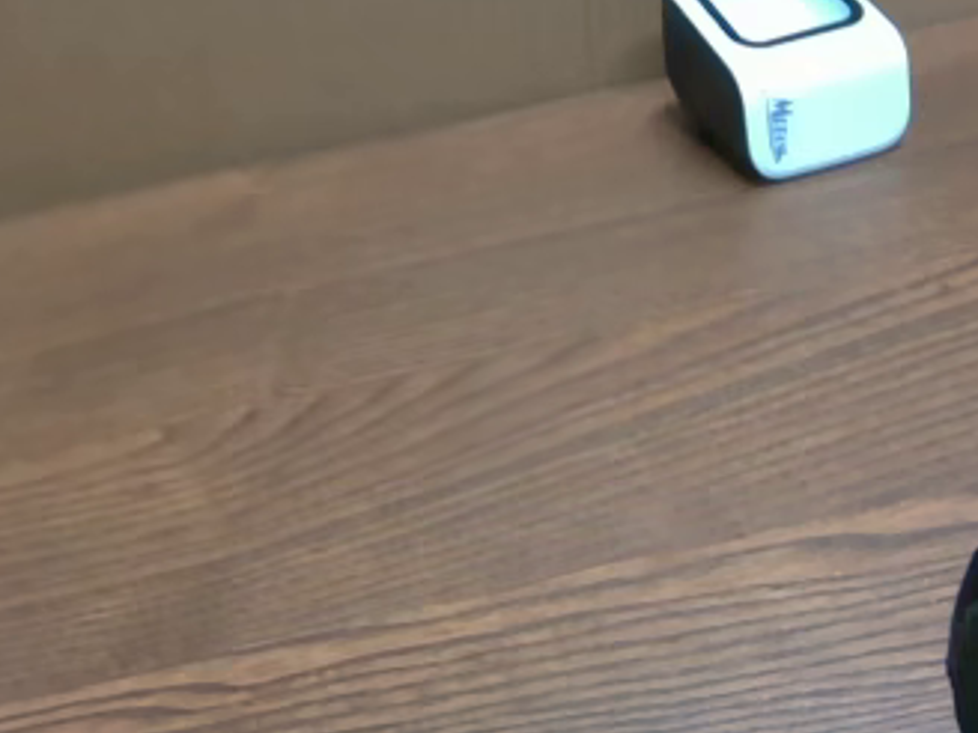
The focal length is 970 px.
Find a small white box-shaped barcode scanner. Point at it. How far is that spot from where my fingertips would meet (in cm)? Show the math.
Where the fingertips would meet: at (419, 599), depth ≈ 9.5 cm
Small white box-shaped barcode scanner: at (785, 49), depth ≈ 47.1 cm
Ahead = object depth − fingertip depth = 47.1 − 9.5 = 37.6 cm
Right of the fingertips ≈ 17.5 cm
Down from the fingertips ≈ -13.5 cm
Distance = √(ahead² + right² + down²) = √(37.6² + 17.5² + (-13.5)²) = 43.6 cm
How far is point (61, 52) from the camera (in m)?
0.60
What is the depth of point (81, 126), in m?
0.63
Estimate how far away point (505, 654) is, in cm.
28.2
